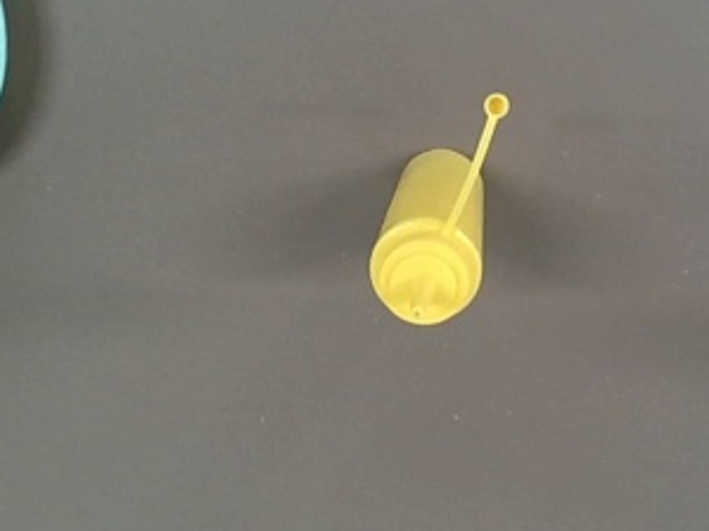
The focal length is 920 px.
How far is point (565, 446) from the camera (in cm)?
57.6
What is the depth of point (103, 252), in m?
0.54
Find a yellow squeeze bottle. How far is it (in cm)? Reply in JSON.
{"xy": [428, 259], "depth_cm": 36.5}
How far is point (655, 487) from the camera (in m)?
0.58
